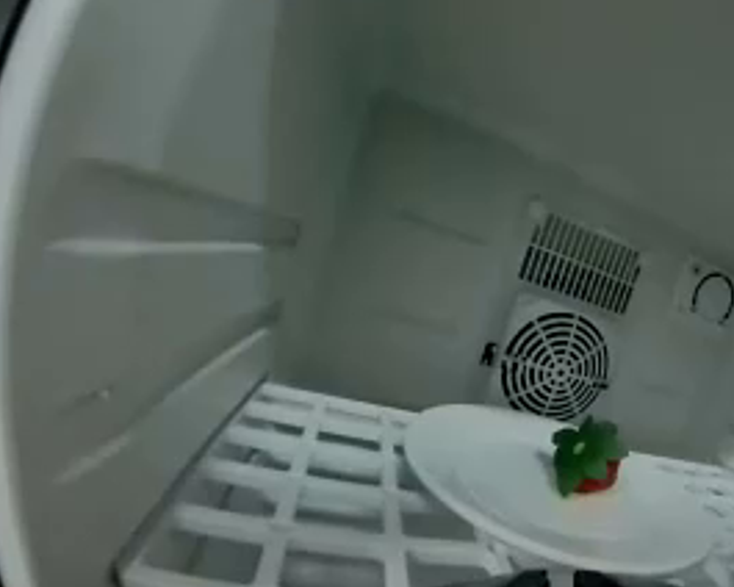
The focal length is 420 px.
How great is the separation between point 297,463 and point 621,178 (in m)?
0.23

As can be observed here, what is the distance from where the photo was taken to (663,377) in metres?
0.26

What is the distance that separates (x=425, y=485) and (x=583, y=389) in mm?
156

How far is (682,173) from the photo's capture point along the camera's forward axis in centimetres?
17.6

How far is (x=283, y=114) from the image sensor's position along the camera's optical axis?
0.15 meters

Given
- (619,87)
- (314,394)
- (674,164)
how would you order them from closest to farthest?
(619,87) → (674,164) → (314,394)

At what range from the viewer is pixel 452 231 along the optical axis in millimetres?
254

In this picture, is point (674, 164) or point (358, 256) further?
point (358, 256)

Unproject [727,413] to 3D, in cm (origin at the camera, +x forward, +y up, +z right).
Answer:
(24.0, -9.2, 28.3)

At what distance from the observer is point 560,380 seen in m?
0.25

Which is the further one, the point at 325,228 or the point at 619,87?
the point at 325,228

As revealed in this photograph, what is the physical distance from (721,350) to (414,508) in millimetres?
292

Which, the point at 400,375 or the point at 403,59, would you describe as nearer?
the point at 403,59

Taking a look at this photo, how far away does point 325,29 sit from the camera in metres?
0.14

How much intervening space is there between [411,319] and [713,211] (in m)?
0.20

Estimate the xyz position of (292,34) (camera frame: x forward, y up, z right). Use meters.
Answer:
(0.124, 0.074, -0.026)

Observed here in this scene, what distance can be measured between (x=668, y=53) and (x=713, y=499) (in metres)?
0.25

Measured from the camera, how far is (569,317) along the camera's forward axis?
24.8 cm

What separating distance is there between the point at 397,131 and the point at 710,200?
0.612 ft

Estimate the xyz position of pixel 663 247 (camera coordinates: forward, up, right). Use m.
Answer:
(0.247, 0.042, 0.202)

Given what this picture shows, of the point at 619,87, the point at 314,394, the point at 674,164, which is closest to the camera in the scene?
the point at 619,87

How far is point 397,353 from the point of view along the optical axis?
0.26 meters

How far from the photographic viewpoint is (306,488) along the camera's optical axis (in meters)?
0.14
